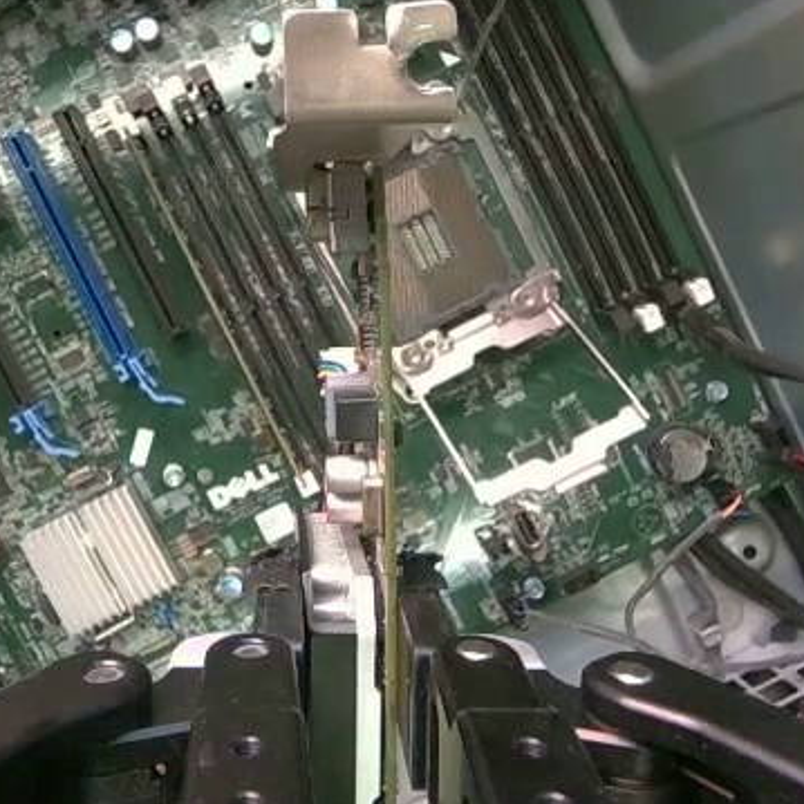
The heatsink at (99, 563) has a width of 4 cm.
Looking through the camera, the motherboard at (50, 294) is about 32 cm away.
